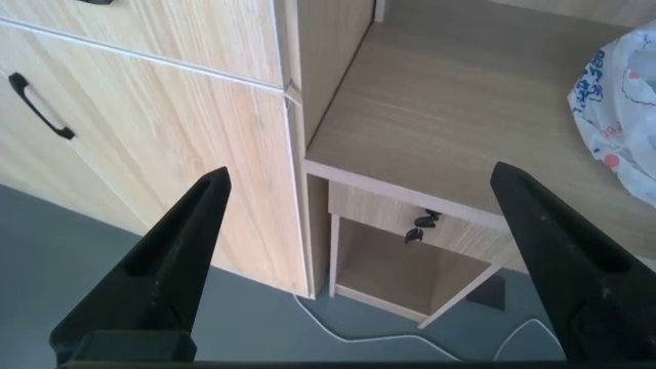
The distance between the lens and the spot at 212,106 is 365 mm.
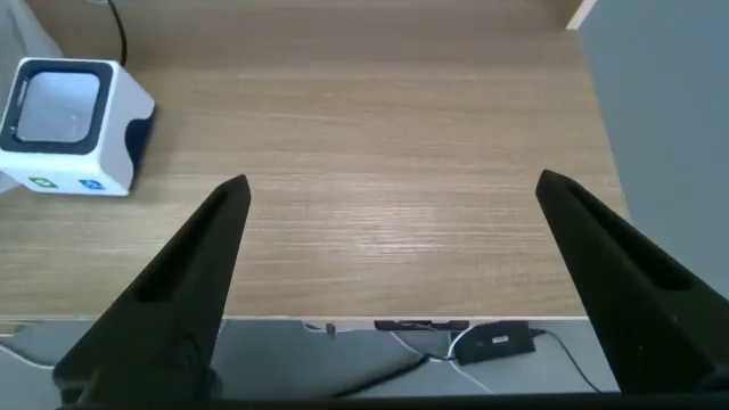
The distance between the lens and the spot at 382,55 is 441 mm.
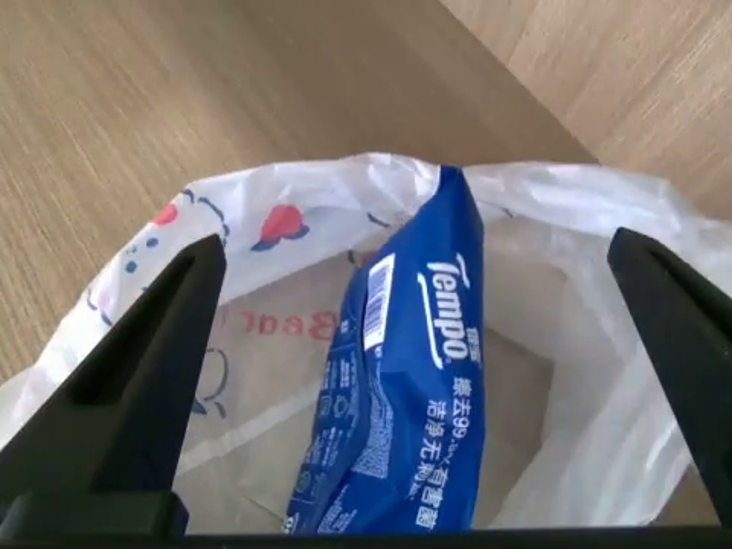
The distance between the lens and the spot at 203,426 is 229 mm.
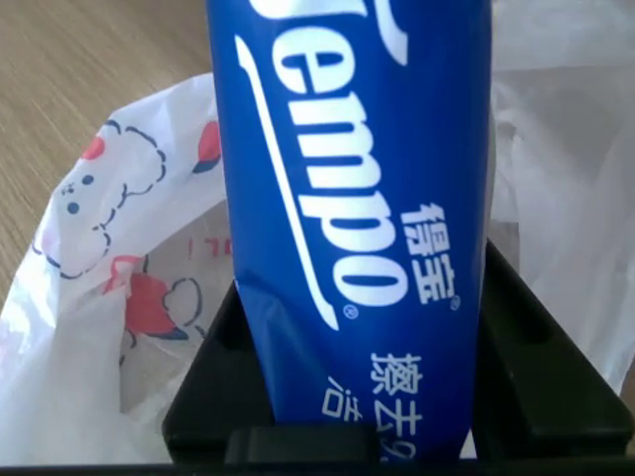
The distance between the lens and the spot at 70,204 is 179 mm.
